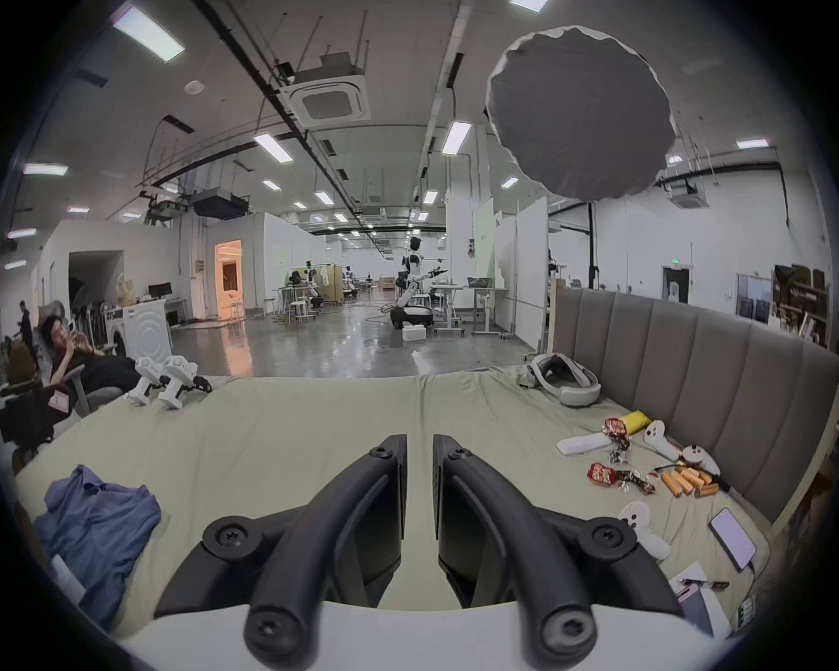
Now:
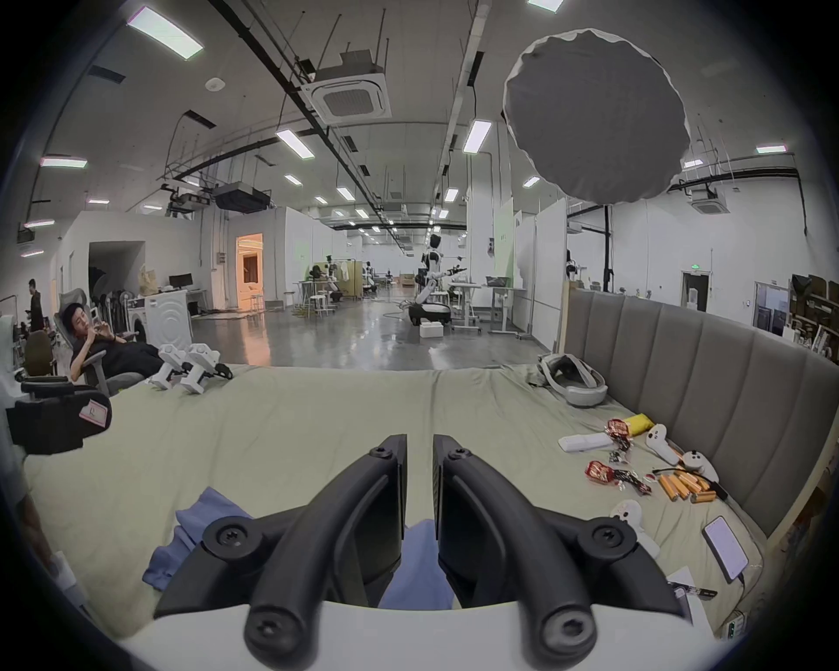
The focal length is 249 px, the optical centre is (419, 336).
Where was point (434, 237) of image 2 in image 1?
[414, 240]
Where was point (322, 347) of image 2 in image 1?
[304, 354]
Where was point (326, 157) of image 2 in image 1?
[304, 161]
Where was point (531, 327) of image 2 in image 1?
[514, 327]
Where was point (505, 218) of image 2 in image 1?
[485, 219]
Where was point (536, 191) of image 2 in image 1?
[515, 191]
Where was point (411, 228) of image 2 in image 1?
[390, 232]
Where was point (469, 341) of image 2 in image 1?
[452, 343]
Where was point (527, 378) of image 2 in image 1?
[518, 379]
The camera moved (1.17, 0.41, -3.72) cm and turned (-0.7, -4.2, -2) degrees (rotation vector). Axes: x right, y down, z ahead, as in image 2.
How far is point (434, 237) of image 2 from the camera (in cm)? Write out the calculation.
Same point in image 1: (414, 240)
Lens distortion: small
With the camera's turn undone = (414, 240) rotated by (0.7, 4.2, 2) degrees = (436, 237)
Parallax in x = 436 - 434 = 2 px, too small to triangulate
Depth by eye: about 404.2 cm
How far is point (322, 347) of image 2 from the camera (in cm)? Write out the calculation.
Same point in image 1: (304, 354)
Lens distortion: too large to triangulate
Depth by eye: about 317.2 cm
